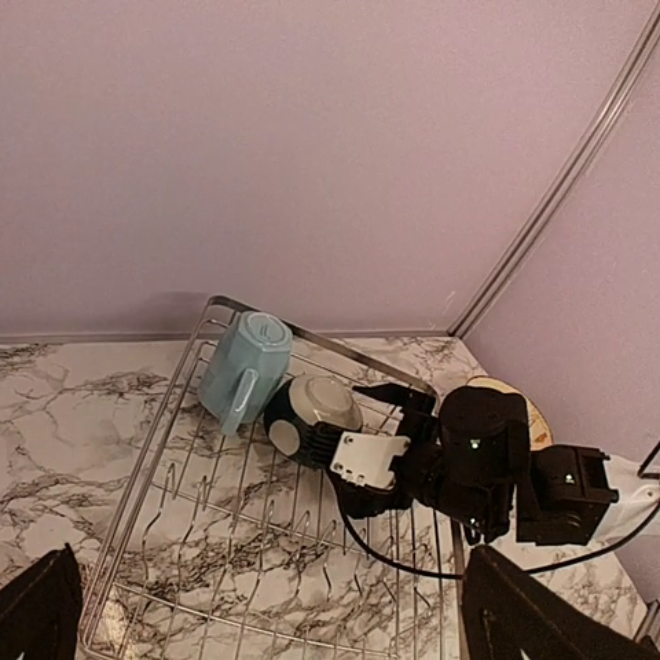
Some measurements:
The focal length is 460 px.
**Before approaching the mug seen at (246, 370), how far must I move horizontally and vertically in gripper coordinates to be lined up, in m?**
0.021 metres to the left; 0.130 metres down

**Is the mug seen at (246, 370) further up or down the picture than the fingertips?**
Up

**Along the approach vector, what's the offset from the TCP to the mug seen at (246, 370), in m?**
Roughly 0.338 metres

